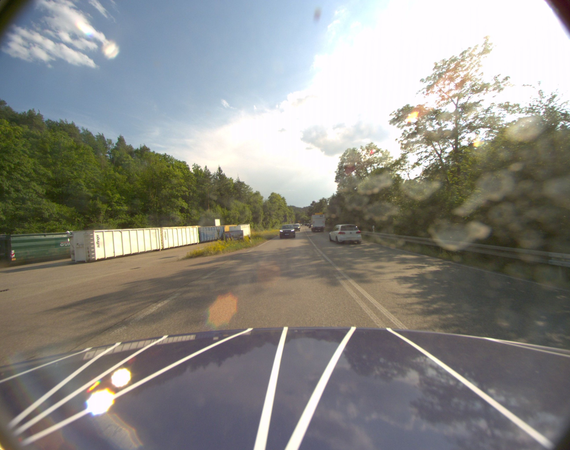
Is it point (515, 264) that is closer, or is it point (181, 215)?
point (515, 264)

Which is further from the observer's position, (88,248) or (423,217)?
(88,248)

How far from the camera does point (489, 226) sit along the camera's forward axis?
8.18m

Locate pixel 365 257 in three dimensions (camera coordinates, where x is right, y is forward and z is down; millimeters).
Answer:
(3643, 9234, 1405)

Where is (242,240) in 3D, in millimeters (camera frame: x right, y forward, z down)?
(-4122, 18761, 1190)

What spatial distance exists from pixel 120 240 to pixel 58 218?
2029cm

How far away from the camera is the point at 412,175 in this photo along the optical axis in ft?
73.4

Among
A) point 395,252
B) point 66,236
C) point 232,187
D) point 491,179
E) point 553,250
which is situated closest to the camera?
point 553,250

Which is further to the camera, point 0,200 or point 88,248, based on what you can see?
point 0,200

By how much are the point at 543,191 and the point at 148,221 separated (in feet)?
158

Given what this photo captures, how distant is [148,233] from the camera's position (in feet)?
67.9

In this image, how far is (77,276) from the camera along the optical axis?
11.4m

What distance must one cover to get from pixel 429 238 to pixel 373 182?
28.3 feet

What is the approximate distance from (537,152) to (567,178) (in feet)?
3.57

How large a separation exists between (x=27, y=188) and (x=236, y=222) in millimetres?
28808

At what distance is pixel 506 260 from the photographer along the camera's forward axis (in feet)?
19.9

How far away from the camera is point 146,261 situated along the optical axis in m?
15.4

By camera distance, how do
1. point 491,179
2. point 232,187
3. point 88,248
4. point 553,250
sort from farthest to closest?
point 232,187
point 88,248
point 491,179
point 553,250

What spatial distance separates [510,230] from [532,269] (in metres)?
1.37

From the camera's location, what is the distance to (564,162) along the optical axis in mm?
5311

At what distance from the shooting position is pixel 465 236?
930cm

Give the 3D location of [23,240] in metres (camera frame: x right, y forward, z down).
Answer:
(-21.40, 16.31, 1.09)

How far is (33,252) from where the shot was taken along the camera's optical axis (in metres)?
16.9
